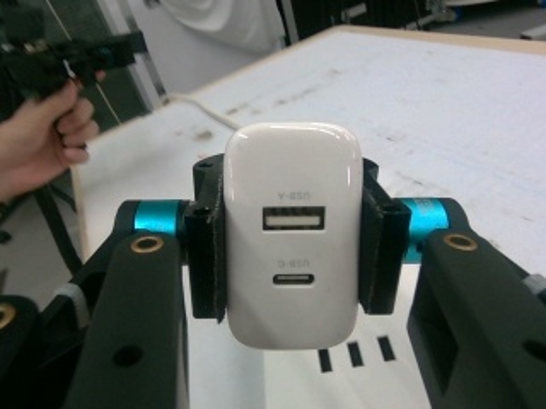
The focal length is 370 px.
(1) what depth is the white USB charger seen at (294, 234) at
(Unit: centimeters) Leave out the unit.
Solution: 9.2
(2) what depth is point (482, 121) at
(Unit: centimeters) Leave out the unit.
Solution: 33.9
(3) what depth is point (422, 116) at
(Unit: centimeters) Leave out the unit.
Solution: 37.3
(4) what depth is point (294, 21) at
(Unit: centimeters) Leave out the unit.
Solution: 188.0
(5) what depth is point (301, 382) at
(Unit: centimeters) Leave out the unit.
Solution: 16.5
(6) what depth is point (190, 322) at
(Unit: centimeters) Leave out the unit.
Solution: 24.3
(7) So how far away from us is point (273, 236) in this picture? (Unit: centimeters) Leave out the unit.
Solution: 9.3
